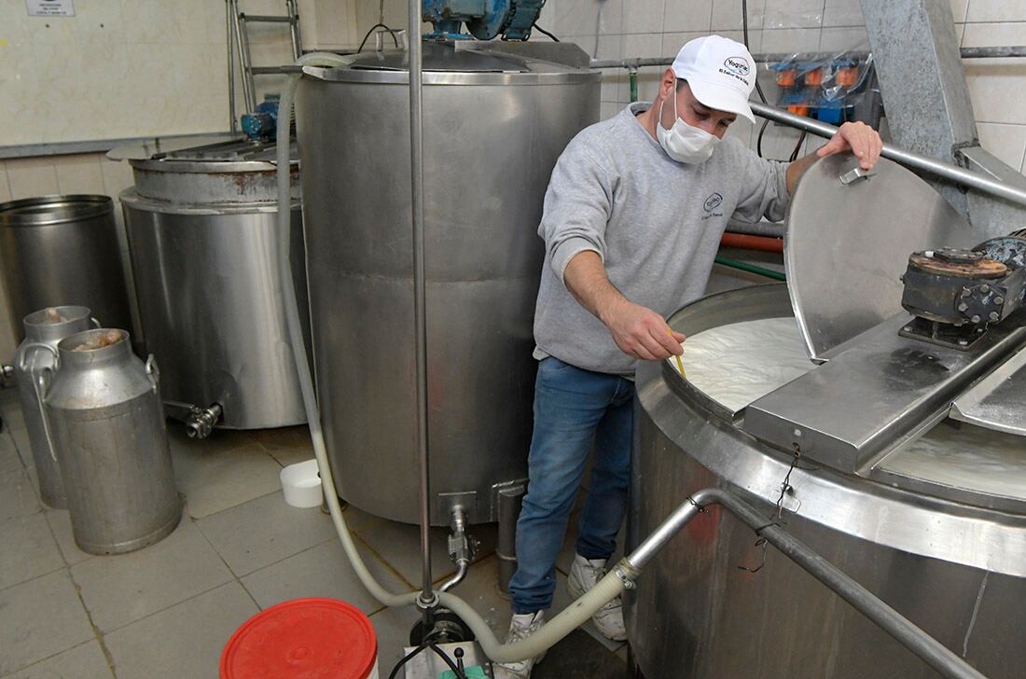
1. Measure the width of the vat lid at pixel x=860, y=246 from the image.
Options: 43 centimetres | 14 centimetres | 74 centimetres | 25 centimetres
43 centimetres
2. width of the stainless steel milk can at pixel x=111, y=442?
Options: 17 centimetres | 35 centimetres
35 centimetres
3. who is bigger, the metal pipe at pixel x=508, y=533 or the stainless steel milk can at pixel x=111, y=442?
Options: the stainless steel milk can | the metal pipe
the stainless steel milk can
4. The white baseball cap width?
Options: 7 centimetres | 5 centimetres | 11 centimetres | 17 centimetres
17 centimetres
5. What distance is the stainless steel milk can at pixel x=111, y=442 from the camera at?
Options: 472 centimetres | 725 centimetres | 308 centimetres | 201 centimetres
308 centimetres
